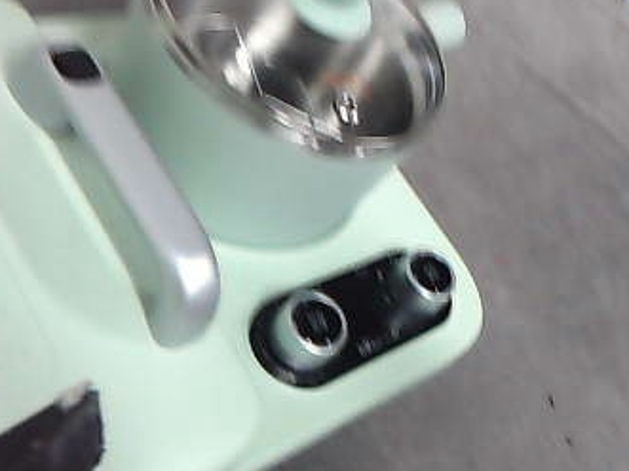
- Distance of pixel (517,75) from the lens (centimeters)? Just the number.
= 77
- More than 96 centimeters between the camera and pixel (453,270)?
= no
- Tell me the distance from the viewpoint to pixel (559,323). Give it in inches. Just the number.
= 24
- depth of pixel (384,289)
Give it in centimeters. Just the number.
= 46
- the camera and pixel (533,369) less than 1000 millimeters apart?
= yes
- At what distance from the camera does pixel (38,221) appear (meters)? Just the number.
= 0.36
